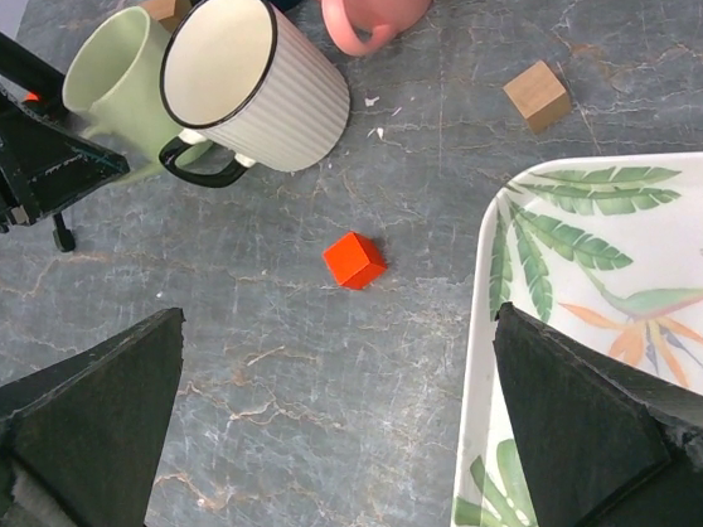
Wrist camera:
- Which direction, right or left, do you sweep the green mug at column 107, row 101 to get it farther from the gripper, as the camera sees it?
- Left.
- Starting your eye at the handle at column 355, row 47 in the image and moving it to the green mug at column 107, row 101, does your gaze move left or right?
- Left.
